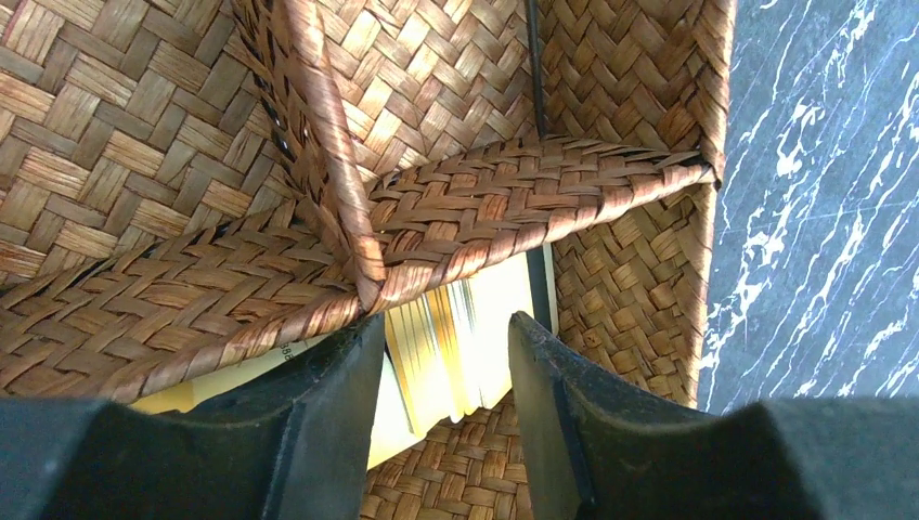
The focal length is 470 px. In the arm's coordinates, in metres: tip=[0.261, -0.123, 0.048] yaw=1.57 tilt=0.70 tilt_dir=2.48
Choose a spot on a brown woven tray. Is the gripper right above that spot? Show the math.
Brown woven tray: pixel (434, 88)
Where the gripper would land: (425, 304)
Error right in the image ≈ 0.012 m
Error up in the image ≈ 0.070 m
Image right, in the arm's axes = (cos(yaw), sin(yaw)) = (cos(1.57), sin(1.57)) = (0.001, 1.000)
Image up, in the arm's axes = (-sin(yaw), cos(yaw)) = (-1.000, 0.001)
Move = error right * image right + error up * image up = 0.012 * (0.001, 1.000) + 0.070 * (-1.000, 0.001) = (-0.070, 0.012) m
Target = tip + move = (0.261, -0.123) + (-0.070, 0.012) = (0.191, -0.111) m
Length of the move = sqrt((-0.070)^2 + 0.012^2) = 0.071 m
Lined up (within 0.02 m)? 0.071 >= 0.02, so no
